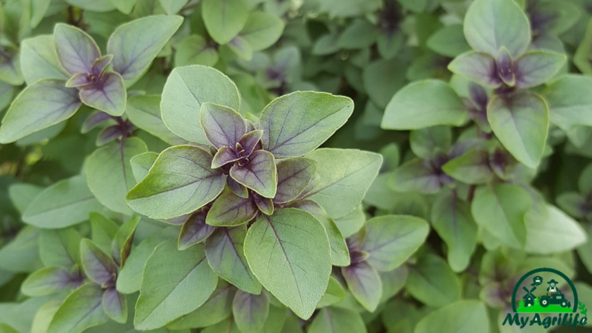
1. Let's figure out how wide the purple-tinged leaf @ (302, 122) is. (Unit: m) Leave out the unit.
0.02
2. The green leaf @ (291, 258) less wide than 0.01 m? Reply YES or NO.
NO.
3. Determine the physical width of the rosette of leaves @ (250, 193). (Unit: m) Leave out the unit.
0.10
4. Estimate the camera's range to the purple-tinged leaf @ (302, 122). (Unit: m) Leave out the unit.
0.28
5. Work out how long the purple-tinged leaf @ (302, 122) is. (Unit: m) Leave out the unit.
0.03
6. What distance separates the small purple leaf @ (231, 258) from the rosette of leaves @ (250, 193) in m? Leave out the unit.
0.03
